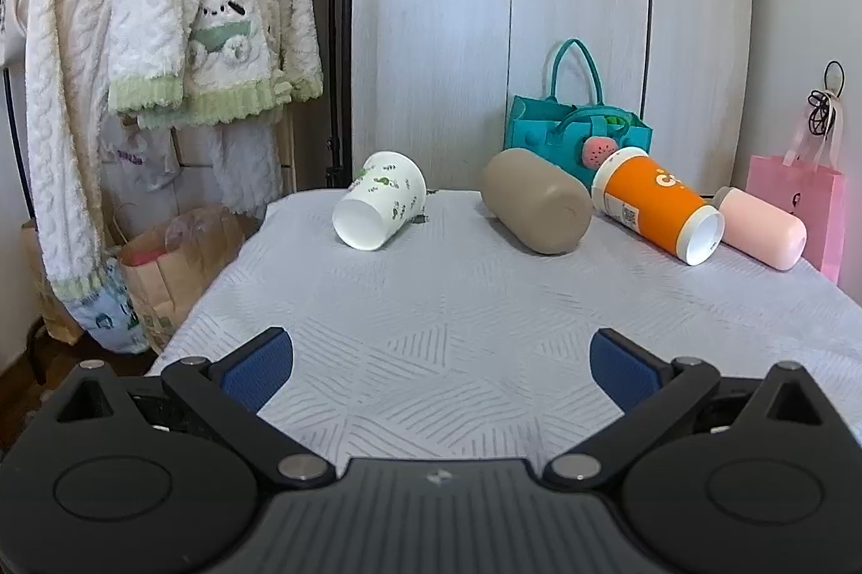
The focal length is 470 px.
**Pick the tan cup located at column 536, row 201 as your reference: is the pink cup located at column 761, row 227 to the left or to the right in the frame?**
right

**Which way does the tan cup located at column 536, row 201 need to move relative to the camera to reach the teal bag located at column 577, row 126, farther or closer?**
farther

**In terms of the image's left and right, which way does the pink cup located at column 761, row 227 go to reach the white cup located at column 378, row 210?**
left

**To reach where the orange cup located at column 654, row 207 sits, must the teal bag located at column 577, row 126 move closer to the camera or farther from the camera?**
closer

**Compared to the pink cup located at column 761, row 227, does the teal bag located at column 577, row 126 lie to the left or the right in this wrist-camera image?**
left

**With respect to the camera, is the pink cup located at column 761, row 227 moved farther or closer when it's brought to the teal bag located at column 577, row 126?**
farther

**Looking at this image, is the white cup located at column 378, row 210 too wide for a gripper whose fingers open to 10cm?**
nope

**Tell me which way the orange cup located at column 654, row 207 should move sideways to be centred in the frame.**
left

